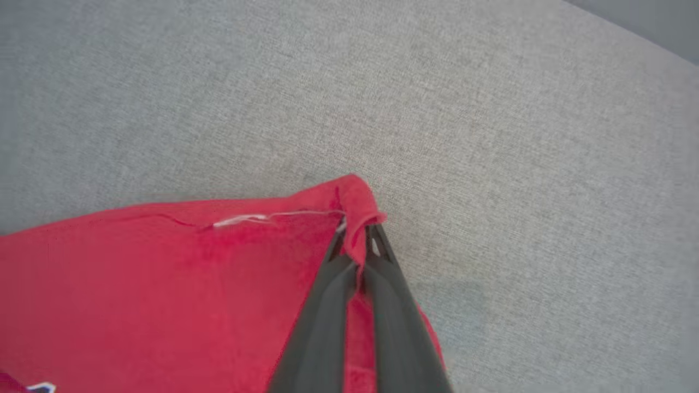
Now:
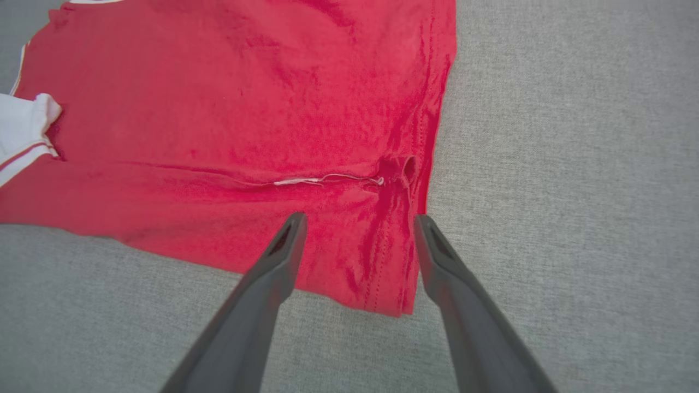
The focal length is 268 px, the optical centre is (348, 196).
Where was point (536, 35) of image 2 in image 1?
[574, 277]
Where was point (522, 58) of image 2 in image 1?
[545, 305]
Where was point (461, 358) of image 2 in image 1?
on the gripper
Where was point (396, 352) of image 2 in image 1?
out of view
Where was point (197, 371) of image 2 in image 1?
on the gripper
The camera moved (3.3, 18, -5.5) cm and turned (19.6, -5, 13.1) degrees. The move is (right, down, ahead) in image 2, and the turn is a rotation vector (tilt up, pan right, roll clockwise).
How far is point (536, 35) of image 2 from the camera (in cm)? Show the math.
In image 1: (574, 277)
Lens distortion: too large to triangulate
Depth by eye ≈ 18.4 cm
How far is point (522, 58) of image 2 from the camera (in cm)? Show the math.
In image 1: (545, 305)
Lens distortion: small
With the camera's turn undone = (545, 305) rotated by (-19.6, 5, -13.1) degrees = (670, 378)
Disparity in y = 378 − 58 = 320 px
Pixels from centre = 378 − 196 = 182 px
Depth = (focal length × move down − pixels from centre × move ahead) ÷ disparity = (268 × 18 − 182 × (-5.5)) ÷ 320 = (4824 − (-1001)) ÷ 320 = 5825 ÷ 320 = 18.2 cm
